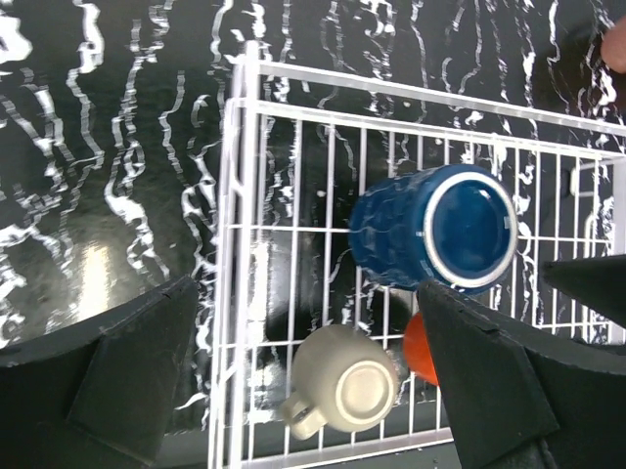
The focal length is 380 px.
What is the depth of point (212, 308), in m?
0.307
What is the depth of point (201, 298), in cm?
30.3
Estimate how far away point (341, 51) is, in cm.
34.6
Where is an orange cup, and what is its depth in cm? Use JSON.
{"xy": [416, 351], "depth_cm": 29.5}
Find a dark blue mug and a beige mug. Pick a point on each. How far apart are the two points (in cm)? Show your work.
Dark blue mug: at (442, 224), depth ≈ 22.4 cm
Beige mug: at (344, 376), depth ≈ 23.4 cm
Difference in the image plane ≈ 10.9 cm
Depth difference = 23.4 − 22.4 = 1.0 cm
Total distance = √(difference in the image plane² + depth difference²) = √(10.9² + 1.0²) = 10.9 cm
